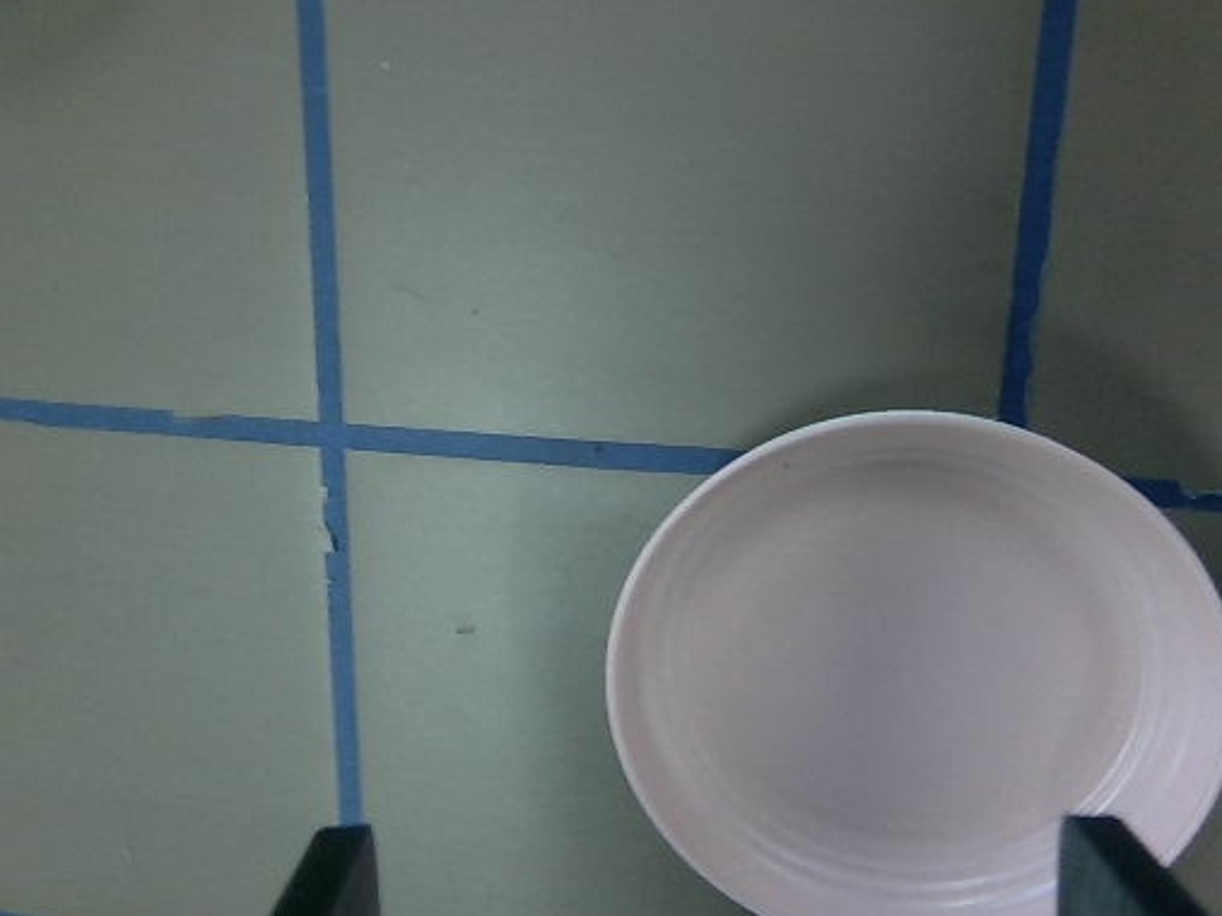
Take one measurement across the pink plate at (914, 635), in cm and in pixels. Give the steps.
Real size ~ 20.0 cm
Edge pixels: (675, 845), (1164, 519)
Size in pixels = sqrt((1164 - 675)**2 + (845 - 519)**2) = 588 px
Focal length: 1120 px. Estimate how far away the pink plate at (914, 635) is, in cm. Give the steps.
Depth = focal length * real size / size in pixels = 1120 * 20.0 / 588 = 38.1 cm
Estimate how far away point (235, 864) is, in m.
0.478
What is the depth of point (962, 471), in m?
0.366
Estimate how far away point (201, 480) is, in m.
0.436
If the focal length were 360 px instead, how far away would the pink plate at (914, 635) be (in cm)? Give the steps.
Depth = focal length * real size / size in pixels = 360 * 20.0 / 588 = 12.2 cm
